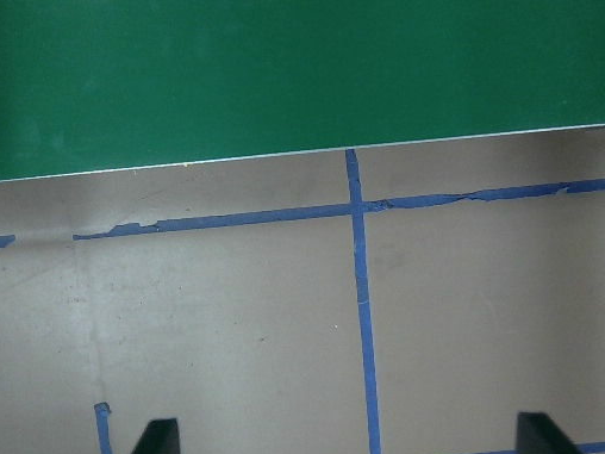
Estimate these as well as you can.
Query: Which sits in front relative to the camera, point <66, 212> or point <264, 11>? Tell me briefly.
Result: Should be point <264, 11>.
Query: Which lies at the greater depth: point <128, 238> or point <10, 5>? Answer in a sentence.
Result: Point <128, 238> is further.
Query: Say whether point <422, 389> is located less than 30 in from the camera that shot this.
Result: Yes.
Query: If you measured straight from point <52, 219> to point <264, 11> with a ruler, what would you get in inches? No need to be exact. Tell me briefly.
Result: Best guess: 10 in.
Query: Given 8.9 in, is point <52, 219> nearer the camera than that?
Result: No.
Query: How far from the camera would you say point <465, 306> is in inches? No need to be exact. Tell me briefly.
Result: Depth: 19 in.
